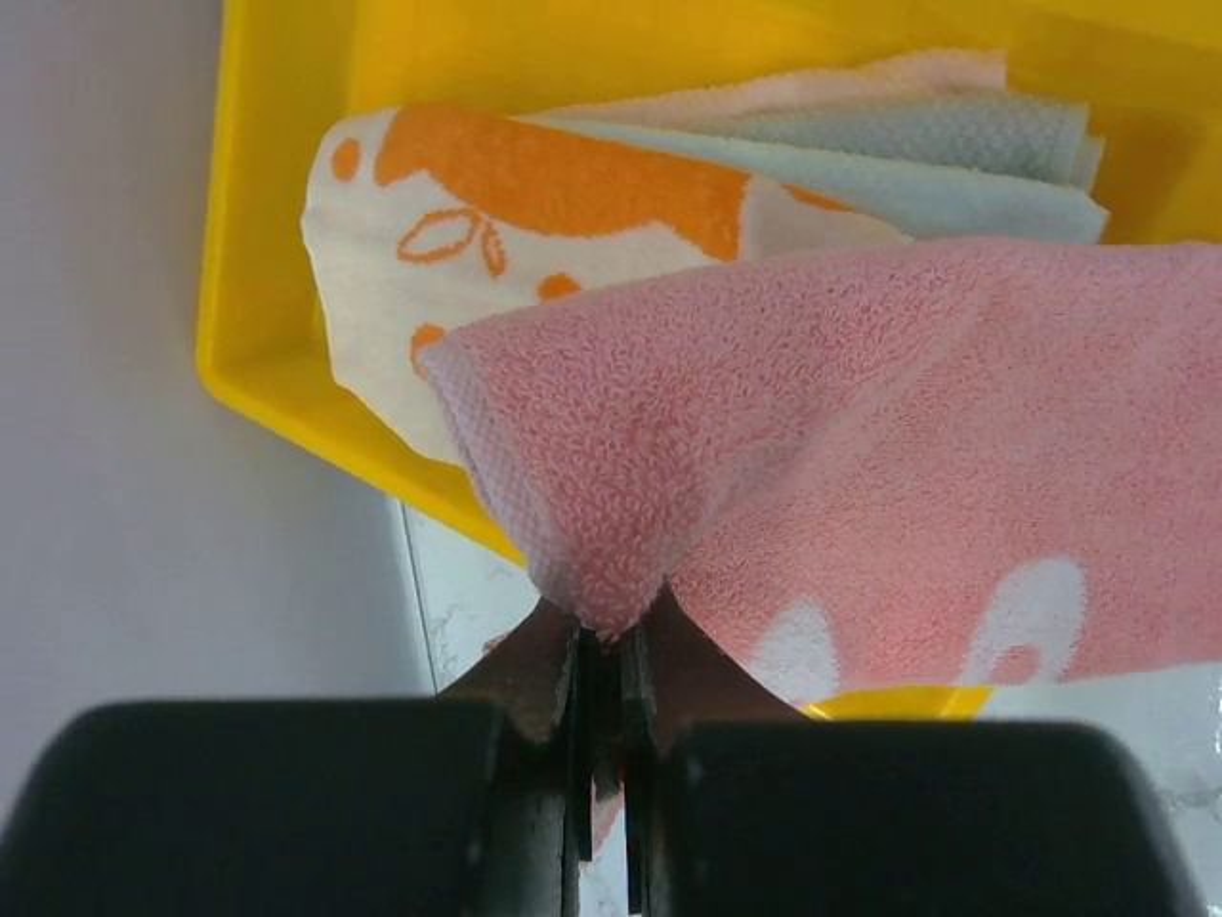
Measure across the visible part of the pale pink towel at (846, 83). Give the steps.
True size ≈ 15.4 cm
Endpoints: (559, 118), (1004, 64)
Size in the image = sqrt((1004 - 559)^2 + (118 - 64)^2) = 448 px
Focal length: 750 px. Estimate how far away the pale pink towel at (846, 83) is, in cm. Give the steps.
Distance = focal length * true size / size in the image = 750 * 15.4 / 448 = 25.8 cm
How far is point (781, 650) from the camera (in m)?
0.165
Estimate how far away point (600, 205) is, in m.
0.248
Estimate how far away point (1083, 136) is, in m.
0.220
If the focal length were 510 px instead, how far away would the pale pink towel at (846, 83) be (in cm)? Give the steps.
Distance = focal length * true size / size in the image = 510 * 15.4 / 448 = 17.5 cm
